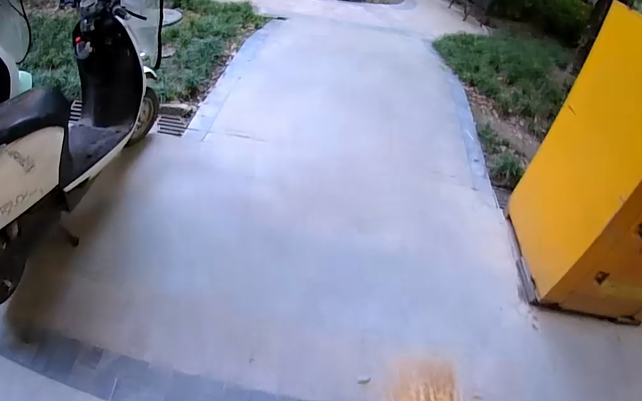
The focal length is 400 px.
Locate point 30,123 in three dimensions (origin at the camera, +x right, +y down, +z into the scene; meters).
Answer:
(-1.003, -0.304, 1.085)

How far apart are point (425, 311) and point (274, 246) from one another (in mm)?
737

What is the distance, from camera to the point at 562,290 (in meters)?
1.724

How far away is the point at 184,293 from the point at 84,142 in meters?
0.942

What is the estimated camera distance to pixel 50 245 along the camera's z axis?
1.397 metres

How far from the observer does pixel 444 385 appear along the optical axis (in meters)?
0.942

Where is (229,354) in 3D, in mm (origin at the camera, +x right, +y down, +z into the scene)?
(-347, 571, 1371)

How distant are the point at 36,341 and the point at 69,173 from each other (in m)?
0.689

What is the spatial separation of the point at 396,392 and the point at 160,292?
1.035 meters

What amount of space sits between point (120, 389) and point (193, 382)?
0.918 feet

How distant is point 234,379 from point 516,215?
1796 mm

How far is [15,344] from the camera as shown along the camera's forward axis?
3.713 feet

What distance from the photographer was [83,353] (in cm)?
121.3

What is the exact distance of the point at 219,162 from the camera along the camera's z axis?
7.154 feet

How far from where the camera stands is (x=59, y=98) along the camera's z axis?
1.272 metres

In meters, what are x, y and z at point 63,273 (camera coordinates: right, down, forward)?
(-1.095, 0.277, 1.392)

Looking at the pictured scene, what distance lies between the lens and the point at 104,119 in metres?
1.753

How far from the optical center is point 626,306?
5.514 ft
